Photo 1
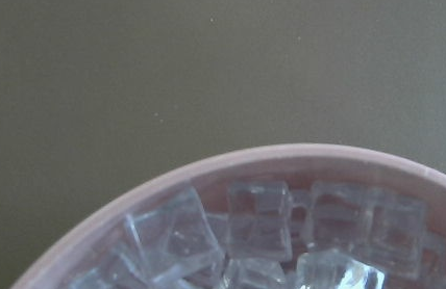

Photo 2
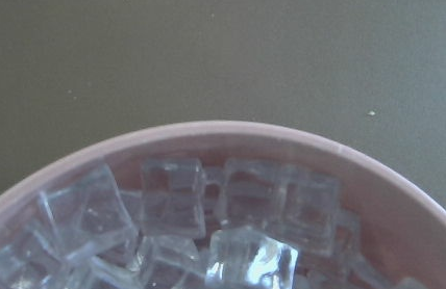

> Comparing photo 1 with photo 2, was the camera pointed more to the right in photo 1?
No.
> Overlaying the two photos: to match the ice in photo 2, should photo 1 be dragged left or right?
Left.
